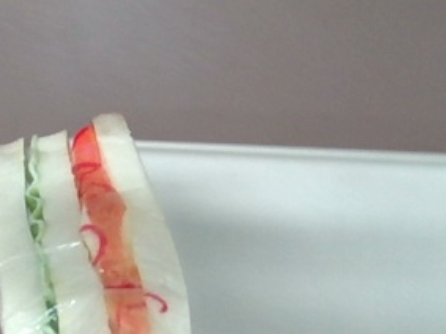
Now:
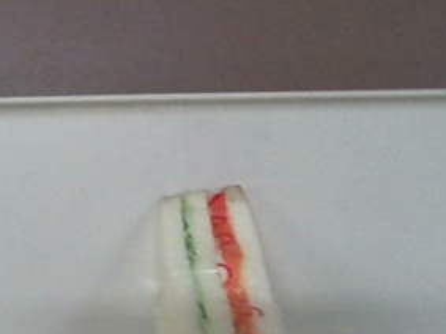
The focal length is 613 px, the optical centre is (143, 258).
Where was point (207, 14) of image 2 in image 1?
[377, 73]
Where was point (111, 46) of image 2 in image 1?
[280, 98]
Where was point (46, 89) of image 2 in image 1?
[214, 134]
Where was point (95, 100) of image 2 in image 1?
[261, 149]
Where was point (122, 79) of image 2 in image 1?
[287, 130]
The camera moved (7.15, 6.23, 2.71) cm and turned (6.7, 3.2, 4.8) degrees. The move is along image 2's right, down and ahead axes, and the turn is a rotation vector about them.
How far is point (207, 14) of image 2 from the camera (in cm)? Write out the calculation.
Same point in image 1: (377, 73)
Lens distortion: small
Without the rotation = (377, 73) rotated by (-6.7, -3.2, -4.8) degrees = (320, 135)
Disparity in y = 135 - 14 = 121 px
Pixels from centre = 135 - 258 = -123 px
Depth = (focal length · move down - pixels from centre · move ahead) / disparity = (613 · 6.23 - (-123) · 2.71) / 121 = (3818.99 - (-333.33)) / 121 = 4152.32 / 121 = 34.3 cm
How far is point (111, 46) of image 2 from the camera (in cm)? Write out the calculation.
Same point in image 1: (280, 98)
Lens distortion: small
Without the rotation = (280, 98) rotated by (-6.7, -3.2, -4.8) degrees = (231, 165)
Disparity in x = 231 - 111 = 120 px
Pixels from centre = 231 - 143 = 88 px
Depth = (focal length · move right - pixels from centre · move ahead) / disparity = (613 · 7.15 - 88 · 2.71) / 120 = (4382.95 - 238.48) / 120 = 4144.47 / 120 = 34.5 cm
